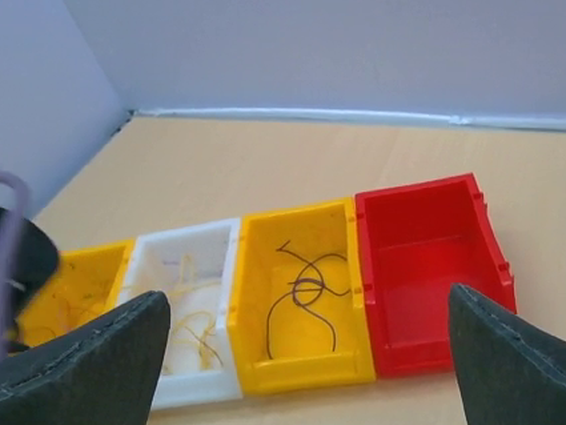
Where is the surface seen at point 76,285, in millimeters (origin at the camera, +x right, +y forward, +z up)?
(-238, 624, -85)

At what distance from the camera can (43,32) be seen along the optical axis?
0.871m

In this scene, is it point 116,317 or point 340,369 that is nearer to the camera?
point 116,317

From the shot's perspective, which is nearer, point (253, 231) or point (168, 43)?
point (253, 231)

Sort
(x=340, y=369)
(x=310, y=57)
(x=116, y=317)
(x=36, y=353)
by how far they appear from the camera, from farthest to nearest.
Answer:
(x=310, y=57) > (x=340, y=369) > (x=116, y=317) > (x=36, y=353)

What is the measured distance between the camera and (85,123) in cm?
95.7

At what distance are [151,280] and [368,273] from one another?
9.59 inches

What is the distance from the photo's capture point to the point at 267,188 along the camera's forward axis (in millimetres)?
709

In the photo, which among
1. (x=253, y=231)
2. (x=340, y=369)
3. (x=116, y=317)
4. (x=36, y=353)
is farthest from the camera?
(x=253, y=231)

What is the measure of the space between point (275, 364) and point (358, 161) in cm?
32.9

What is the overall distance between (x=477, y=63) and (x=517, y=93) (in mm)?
65

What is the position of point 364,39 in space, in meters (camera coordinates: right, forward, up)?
(0.107, 0.693, 0.227)

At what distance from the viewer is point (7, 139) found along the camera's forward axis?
83.6 centimetres

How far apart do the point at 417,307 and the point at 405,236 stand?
83 mm

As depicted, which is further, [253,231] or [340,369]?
[253,231]

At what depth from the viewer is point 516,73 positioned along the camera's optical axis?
0.630m

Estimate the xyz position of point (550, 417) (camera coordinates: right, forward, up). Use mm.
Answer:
(42, 78, -32)

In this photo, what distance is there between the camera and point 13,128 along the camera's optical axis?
0.845 metres

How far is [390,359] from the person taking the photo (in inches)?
16.84

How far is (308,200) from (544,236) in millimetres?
280

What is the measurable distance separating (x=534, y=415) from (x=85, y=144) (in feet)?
3.188

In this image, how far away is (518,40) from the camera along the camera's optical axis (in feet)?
1.972

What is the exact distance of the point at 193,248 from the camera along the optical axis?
57.8 centimetres
